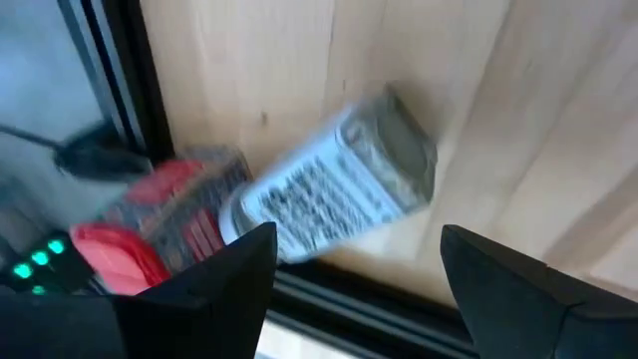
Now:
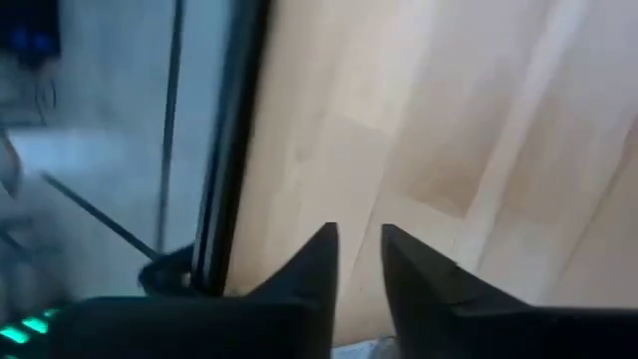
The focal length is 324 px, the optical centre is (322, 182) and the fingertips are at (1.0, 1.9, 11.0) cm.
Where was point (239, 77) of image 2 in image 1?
out of view
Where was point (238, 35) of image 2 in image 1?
out of view
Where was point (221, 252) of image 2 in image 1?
[149, 111]
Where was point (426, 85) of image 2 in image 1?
out of view
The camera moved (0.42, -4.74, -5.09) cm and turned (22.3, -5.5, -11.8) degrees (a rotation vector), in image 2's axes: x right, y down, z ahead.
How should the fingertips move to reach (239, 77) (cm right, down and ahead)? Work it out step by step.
In image 1: out of view, so can't triangulate
Depth by eye ≈ 20.2 cm
Right of the camera = (x − centre x) × depth / focal length = (239 − 322) × 20.2 / 324 = -5.2 cm
Down from the camera = (y − centre y) × depth / focal length = (77 − 182) × 20.2 / 324 = -6.5 cm
Offset = (right, down, depth) − fingertips = (-5.2, -6.5, 20.2) − (1.0, 1.9, 11.0) = (-6.2, -8.4, 9.2) cm
Between the fingers? no
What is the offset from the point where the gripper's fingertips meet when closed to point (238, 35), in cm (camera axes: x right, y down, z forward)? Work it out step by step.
In image 1: out of view, so can't triangulate
Depth by eye ≈ 19.4 cm
Right of the camera = (x − centre x) × depth / focal length = (238 − 322) × 19.4 / 324 = -5.0 cm
Down from the camera = (y − centre y) × depth / focal length = (35 − 182) × 19.4 / 324 = -8.8 cm
Offset = (right, down, depth) − fingertips = (-5.0, -8.8, 19.4) − (1.0, 1.9, 11.0) = (-6.0, -10.7, 8.4) cm
Between the fingers? no
